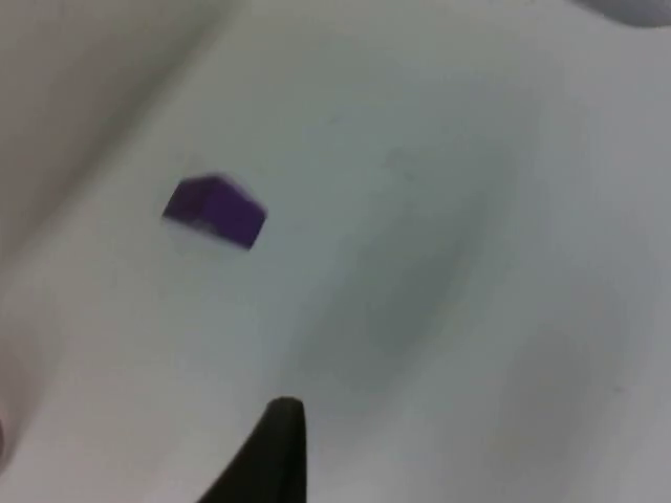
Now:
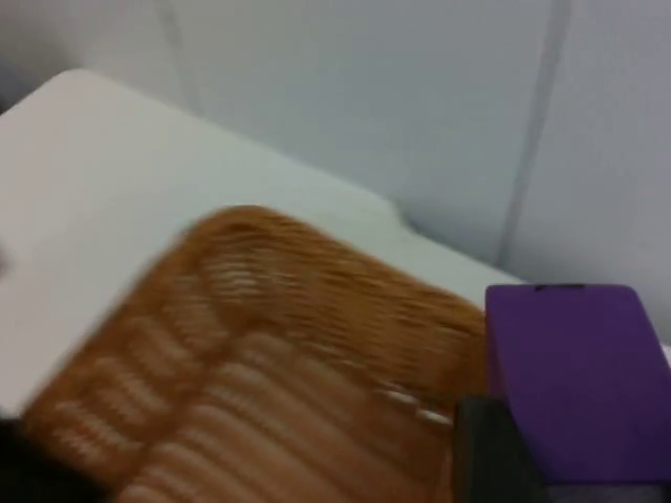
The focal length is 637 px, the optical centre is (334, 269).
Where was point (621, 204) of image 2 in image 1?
out of view
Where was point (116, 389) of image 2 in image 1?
out of view
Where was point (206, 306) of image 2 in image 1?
out of view
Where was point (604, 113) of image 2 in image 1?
out of view
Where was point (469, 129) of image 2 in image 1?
out of view
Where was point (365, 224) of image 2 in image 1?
out of view
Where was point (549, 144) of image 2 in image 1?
out of view
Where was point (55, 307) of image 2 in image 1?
out of view
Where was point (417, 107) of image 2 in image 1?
out of view
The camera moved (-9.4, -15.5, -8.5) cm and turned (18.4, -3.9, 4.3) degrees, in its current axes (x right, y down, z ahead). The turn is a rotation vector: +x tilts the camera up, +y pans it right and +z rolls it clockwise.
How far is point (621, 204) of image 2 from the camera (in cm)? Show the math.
In image 1: out of view, so can't triangulate
Depth ≈ 52.2 cm
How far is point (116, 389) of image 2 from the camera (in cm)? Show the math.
In image 1: out of view, so can't triangulate
Depth ≈ 50.7 cm
